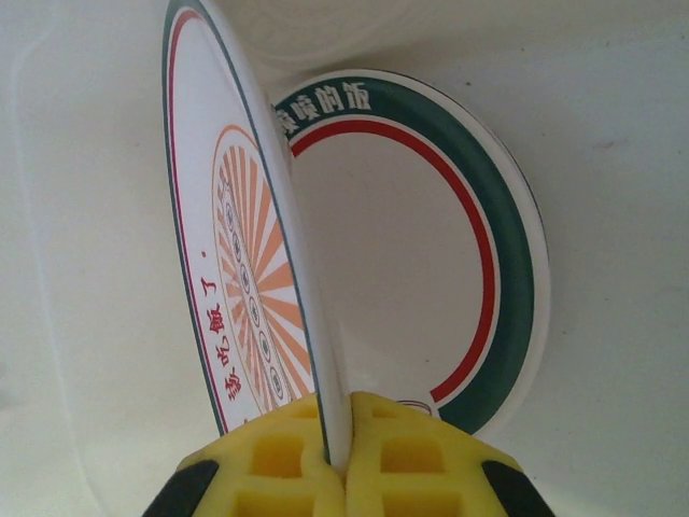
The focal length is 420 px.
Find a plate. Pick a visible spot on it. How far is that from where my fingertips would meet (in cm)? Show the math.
Where the fingertips would meet: at (350, 413), depth ≈ 9.3 cm
Plate: at (417, 207), depth ≈ 18.3 cm
Ahead = object depth - fingertip depth = 18.3 - 9.3 = 9.0 cm
Right of the fingertips ≈ 2.9 cm
Down from the fingertips ≈ -5.6 cm
Distance = √(ahead² + right² + down²) = √(9.0² + 2.9² + (-5.6)²) = 11.0 cm
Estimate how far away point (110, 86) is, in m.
0.179
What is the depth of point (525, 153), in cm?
16.8
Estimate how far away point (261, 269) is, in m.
0.141
